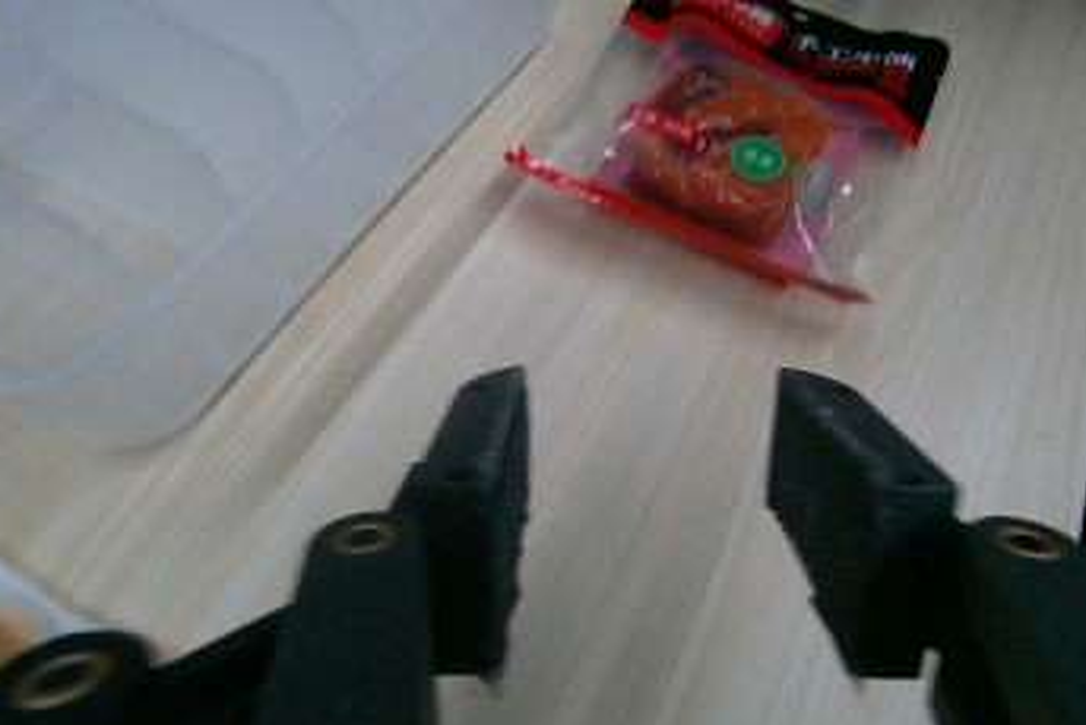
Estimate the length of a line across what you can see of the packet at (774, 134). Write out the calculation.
True span: about 11.3 cm
Edge pixels: (593, 75), (897, 175)
Span in pixels = sqrt((897 - 593)^2 + (175 - 75)^2) = 320 px
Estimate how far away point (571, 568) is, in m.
0.17
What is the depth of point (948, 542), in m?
0.07
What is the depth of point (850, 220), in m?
0.23
